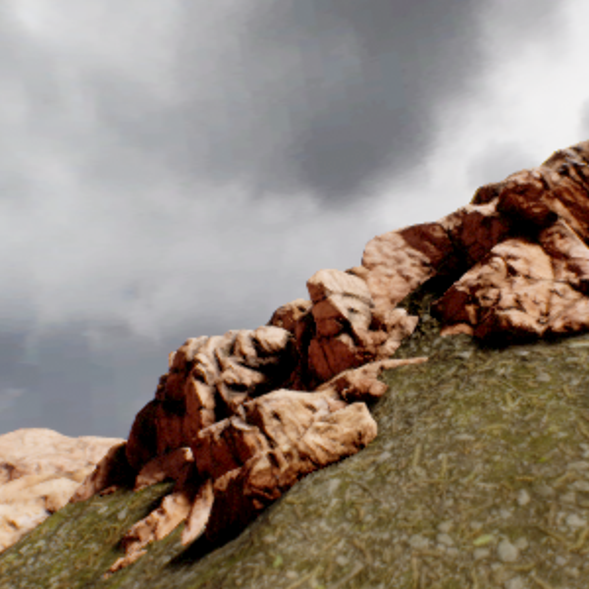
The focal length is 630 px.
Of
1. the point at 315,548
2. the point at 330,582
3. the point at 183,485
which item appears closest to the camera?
the point at 330,582

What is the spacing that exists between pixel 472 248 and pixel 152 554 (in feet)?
108

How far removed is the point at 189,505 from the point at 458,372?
2101 centimetres

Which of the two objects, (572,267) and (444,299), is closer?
(572,267)

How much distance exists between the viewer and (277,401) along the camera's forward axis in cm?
4585

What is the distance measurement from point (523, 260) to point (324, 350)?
57.0 ft

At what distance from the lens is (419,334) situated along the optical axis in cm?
4782

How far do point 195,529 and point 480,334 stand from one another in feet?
75.3

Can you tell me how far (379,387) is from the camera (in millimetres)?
42047

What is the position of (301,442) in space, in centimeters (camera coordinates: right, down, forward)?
(52, 839, 3567)

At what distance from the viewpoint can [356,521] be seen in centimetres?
2947

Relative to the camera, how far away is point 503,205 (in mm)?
50814

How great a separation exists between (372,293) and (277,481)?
2433 centimetres

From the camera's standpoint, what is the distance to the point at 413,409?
3783 cm

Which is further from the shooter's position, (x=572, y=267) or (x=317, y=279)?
(x=317, y=279)

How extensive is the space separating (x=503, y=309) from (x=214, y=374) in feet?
91.1

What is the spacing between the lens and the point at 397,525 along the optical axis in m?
28.2

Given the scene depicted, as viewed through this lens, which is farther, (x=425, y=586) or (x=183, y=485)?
(x=183, y=485)

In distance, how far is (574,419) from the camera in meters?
30.9

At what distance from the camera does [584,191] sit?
4754 centimetres

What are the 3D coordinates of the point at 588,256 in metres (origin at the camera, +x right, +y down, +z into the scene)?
(21.52, -2.77, 43.71)

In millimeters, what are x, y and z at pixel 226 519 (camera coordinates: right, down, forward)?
(-3628, 12606, 35918)

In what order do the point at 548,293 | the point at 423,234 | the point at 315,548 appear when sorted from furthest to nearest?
the point at 423,234
the point at 548,293
the point at 315,548
